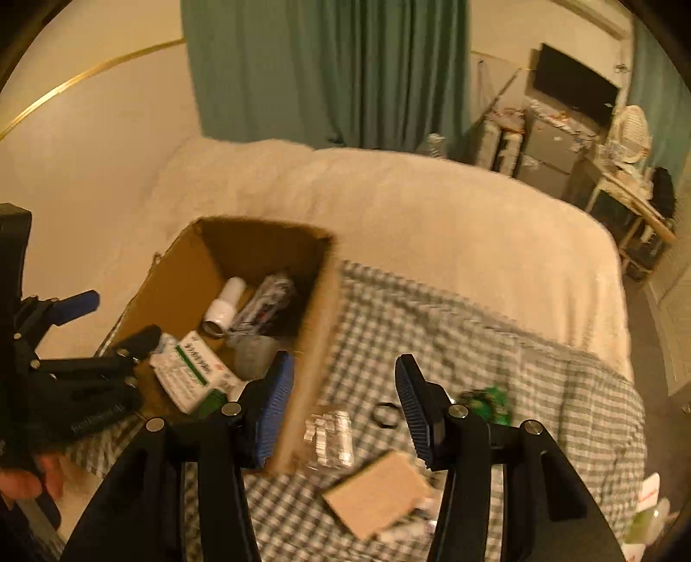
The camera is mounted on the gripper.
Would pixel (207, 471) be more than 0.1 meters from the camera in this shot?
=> nope
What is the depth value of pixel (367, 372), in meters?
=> It's 0.340 meters away.
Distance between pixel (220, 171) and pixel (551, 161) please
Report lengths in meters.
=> It's about 1.898 meters.
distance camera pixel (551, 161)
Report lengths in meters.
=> 1.224 meters or so.
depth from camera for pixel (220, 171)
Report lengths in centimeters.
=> It's 61.1 centimeters away.
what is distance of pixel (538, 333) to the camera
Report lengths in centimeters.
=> Roughly 34.2 centimeters from the viewpoint.
